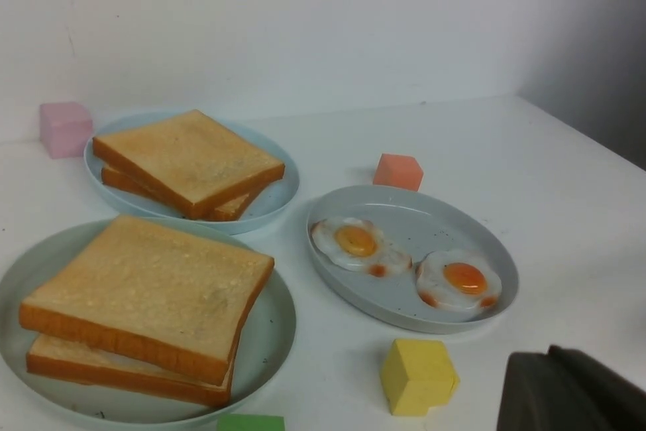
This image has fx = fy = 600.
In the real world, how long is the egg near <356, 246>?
9.1 centimeters

